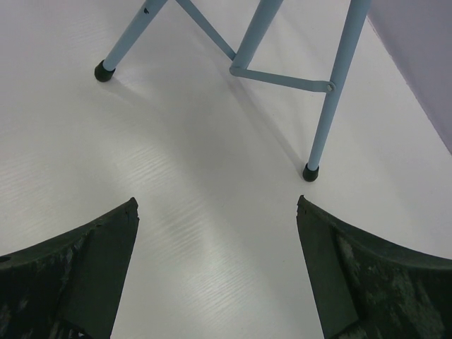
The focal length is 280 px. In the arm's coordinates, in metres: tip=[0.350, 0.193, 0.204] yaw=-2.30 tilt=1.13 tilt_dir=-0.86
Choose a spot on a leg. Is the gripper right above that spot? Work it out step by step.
Leg: pixel (355, 26)
Going straight down, the gripper lands at: (182, 225)
Error right in the picture: about 0.101 m
Error up in the picture: about 0.132 m
Picture right, in the arm's axes = (cos(yaw), sin(yaw)) = (cos(-2.30), sin(-2.30)) = (-0.666, -0.746)
Picture up, in the arm's axes = (-sin(yaw), cos(yaw)) = (0.746, -0.666)
Move = error right * picture right + error up * picture up = 0.101 * (-0.666, -0.746) + 0.132 * (0.746, -0.666) = (0.031, -0.163) m
Target = tip + move = (0.350, 0.193) + (0.031, -0.163) = (0.381, 0.030) m
Distance to move = sqrt(0.031^2 + (-0.163)^2) = 0.166 m
Lined up (within 0.02 m)? 0.166 >= 0.02, so no
